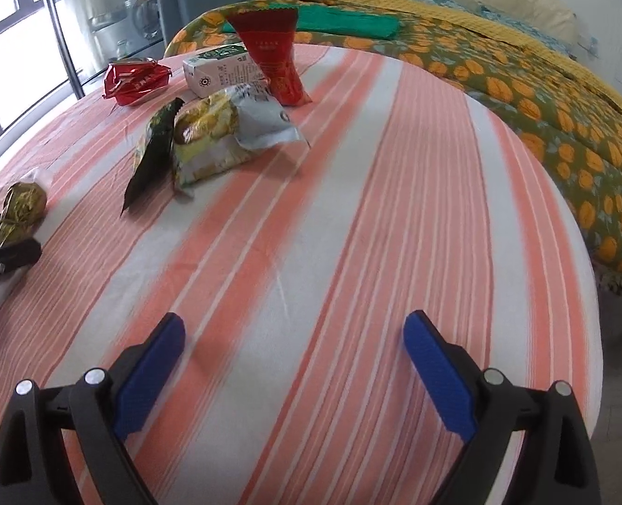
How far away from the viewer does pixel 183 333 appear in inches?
4.26

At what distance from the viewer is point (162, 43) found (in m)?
1.325

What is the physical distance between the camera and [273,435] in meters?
0.092

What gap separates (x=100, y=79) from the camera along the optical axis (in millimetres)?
1123

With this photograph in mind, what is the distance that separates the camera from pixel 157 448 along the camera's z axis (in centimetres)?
8.3

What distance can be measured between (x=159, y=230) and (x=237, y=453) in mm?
123

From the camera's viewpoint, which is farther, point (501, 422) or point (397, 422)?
point (397, 422)

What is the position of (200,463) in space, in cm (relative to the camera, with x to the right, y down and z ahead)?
(-4.1, 8.2, 8.2)

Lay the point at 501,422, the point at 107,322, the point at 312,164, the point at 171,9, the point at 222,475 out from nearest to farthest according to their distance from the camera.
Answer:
the point at 501,422 < the point at 222,475 < the point at 107,322 < the point at 312,164 < the point at 171,9

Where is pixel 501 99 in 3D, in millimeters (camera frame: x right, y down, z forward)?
(298, -228, 319)

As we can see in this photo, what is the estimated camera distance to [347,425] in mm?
95

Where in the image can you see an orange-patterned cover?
(548, 87)

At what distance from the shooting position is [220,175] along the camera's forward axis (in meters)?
0.175

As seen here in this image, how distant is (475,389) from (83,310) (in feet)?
0.575

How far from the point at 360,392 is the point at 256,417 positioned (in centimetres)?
4.2

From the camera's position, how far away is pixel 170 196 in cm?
16.3

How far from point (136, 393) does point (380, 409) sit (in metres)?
0.088

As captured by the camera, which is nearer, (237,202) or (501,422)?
(501,422)
